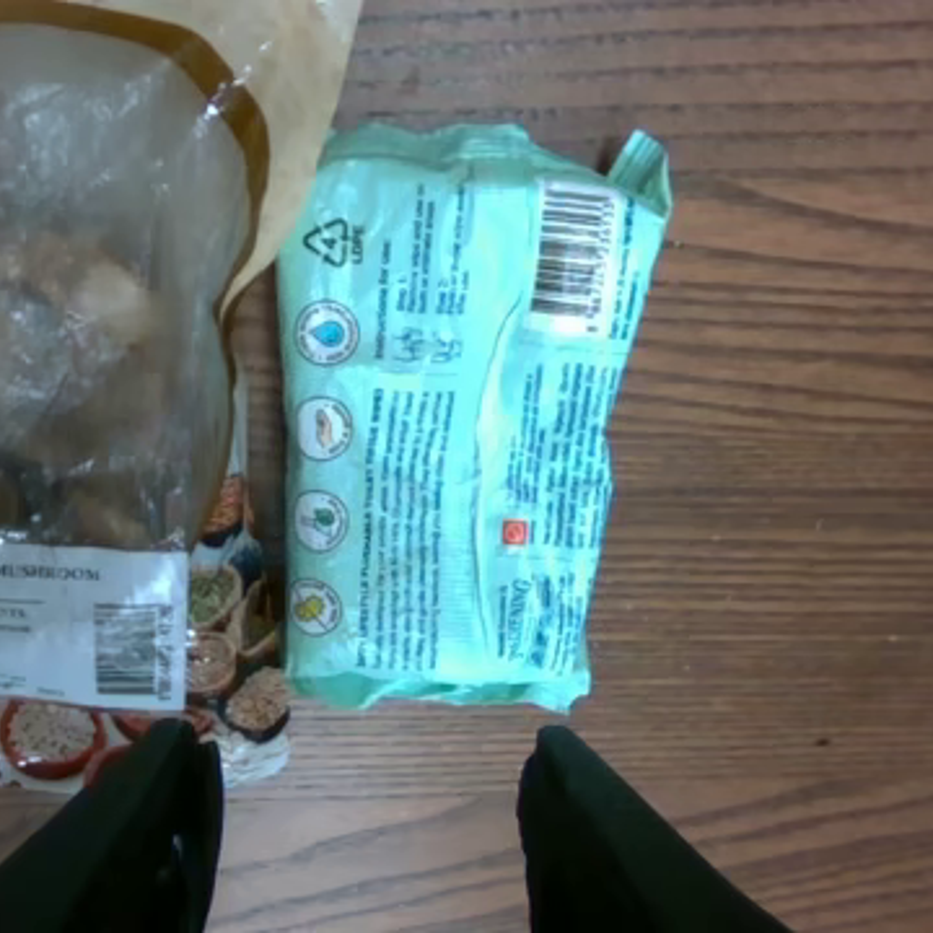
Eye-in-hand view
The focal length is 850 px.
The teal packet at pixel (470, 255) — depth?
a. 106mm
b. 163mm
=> b. 163mm
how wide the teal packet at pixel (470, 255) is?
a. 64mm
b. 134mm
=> a. 64mm
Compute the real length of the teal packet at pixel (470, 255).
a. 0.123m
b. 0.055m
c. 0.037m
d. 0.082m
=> a. 0.123m
